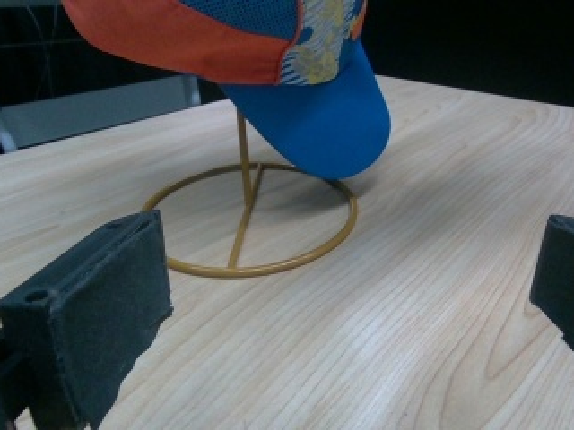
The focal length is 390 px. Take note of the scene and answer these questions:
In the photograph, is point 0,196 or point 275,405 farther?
point 0,196

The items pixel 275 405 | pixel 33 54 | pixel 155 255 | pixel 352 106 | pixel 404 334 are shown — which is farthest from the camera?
pixel 33 54

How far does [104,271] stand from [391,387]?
5.35 inches

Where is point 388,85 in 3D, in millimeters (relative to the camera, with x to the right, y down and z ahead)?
(166, -213, 627)

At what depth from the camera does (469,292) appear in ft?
0.682

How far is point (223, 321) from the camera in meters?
0.202

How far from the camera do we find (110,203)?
12.64 inches

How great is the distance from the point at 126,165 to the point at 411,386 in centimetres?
32.9

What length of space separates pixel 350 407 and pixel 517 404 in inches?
2.67

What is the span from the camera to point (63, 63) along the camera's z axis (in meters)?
1.724

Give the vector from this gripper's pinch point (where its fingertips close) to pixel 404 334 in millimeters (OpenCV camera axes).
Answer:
(40, 51, 74)

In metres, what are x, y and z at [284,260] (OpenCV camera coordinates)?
(-0.001, 0.028, 0.236)

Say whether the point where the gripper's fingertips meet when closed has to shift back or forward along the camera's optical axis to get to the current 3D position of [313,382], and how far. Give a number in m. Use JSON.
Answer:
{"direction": "forward", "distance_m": 0.055}

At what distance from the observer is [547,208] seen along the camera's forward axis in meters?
0.278

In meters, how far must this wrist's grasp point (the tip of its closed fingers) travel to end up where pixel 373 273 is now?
0.122

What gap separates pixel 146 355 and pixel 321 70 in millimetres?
177

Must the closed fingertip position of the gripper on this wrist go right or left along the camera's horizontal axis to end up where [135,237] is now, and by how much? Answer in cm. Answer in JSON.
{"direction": "left", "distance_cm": 4.7}

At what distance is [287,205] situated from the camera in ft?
0.993

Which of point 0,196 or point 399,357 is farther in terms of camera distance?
point 0,196

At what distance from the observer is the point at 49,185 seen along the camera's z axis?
0.358 metres

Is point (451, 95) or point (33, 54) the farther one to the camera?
point (33, 54)

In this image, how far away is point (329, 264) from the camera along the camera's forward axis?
23.7 centimetres

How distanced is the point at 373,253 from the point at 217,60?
0.473 ft

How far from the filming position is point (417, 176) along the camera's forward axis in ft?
1.100

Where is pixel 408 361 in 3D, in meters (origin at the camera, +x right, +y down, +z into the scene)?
(0.055, 0.066, 0.173)

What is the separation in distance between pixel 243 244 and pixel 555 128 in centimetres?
39.5

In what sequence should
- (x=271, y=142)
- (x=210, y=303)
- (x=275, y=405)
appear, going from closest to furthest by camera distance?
(x=275, y=405) < (x=210, y=303) < (x=271, y=142)
